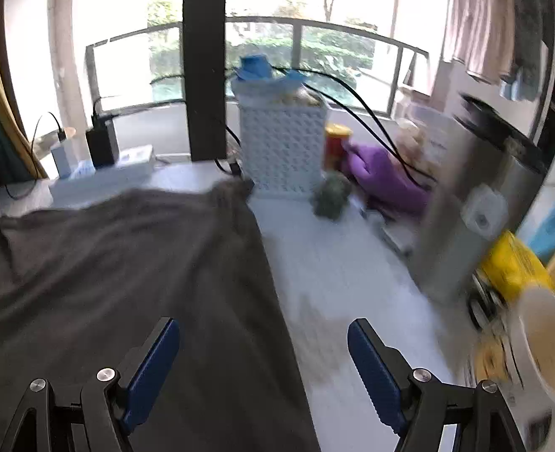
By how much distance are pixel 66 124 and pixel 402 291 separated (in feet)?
7.429

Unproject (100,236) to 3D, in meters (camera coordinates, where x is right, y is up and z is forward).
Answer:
(-0.197, -0.007, 0.240)

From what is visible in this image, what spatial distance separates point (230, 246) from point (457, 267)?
0.626 feet

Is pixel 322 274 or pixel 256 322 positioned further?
pixel 322 274

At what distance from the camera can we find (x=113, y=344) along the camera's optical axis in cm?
14.9

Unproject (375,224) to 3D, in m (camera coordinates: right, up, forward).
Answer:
(0.108, 0.004, 0.273)

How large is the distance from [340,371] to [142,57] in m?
2.099

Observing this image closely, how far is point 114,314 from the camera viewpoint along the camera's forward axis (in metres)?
0.169

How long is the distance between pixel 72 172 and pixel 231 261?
0.345m

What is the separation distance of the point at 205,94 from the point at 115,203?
217 mm

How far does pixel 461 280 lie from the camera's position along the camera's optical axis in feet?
0.545

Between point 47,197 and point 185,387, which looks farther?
point 47,197

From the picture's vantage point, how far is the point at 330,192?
27.6 cm

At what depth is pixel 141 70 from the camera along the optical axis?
1.477 m

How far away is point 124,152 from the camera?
37.3 centimetres

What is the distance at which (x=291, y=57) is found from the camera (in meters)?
1.516

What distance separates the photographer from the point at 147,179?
0.353 metres

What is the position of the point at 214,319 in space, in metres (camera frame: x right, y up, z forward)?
(-0.045, -0.066, 0.173)

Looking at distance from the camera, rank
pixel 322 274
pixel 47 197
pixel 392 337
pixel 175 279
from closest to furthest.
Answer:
pixel 392 337
pixel 175 279
pixel 322 274
pixel 47 197

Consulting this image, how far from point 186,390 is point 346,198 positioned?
0.243m

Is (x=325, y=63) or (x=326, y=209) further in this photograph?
(x=325, y=63)

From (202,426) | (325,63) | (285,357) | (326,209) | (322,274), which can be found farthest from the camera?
(325,63)

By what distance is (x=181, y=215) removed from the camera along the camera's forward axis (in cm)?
26.9
